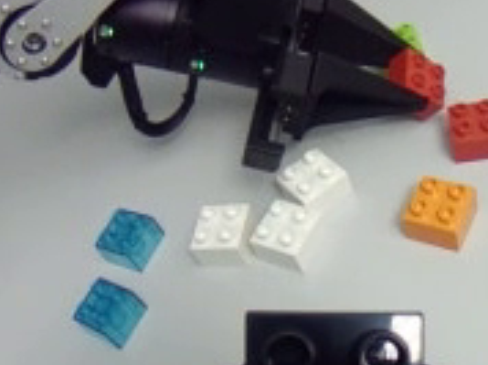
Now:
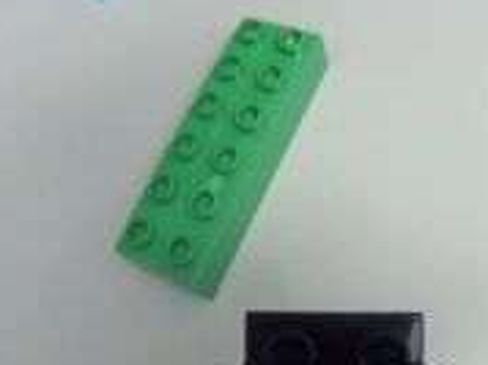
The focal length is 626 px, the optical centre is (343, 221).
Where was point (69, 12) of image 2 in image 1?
[96, 358]
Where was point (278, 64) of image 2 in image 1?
out of view
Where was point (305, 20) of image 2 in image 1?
hidden
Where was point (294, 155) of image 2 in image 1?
out of view
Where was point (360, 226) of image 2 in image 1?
out of view
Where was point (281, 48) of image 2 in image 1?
out of view
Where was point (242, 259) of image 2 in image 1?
out of view
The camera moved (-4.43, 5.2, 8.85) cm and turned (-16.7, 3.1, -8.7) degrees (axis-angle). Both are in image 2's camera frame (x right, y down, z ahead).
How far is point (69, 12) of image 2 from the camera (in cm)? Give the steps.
Match in image 1: (96, 358)
Lens distortion: too large to triangulate
Depth by eye ≈ 25.5 cm
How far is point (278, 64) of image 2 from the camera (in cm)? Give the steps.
Match in image 1: out of view, so can't triangulate
Depth by eye ≈ 20.1 cm
